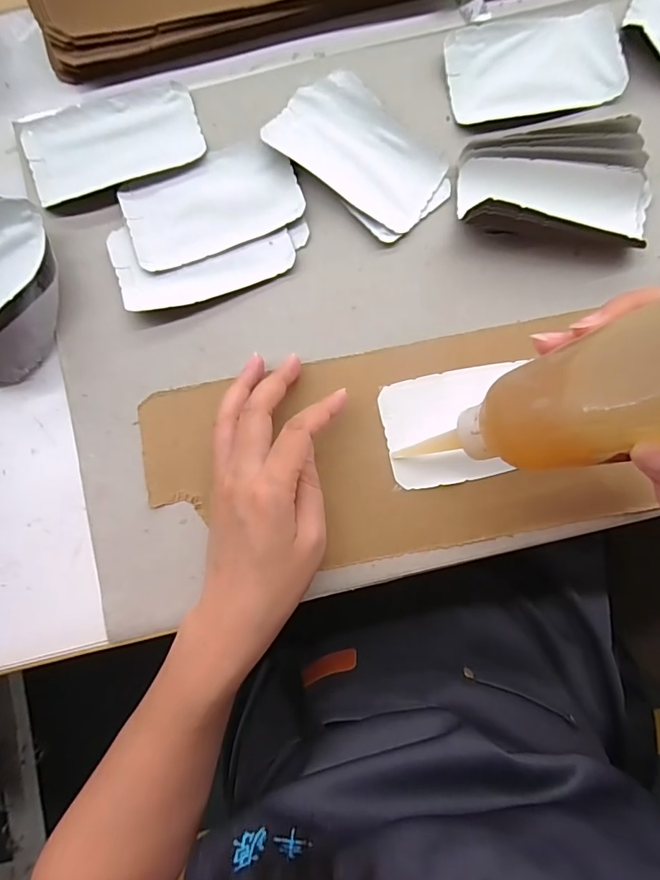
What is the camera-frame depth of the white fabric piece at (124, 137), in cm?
31.6
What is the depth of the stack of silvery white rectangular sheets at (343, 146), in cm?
31.1
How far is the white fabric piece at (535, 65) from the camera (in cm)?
31.9
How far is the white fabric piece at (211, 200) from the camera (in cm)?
31.3
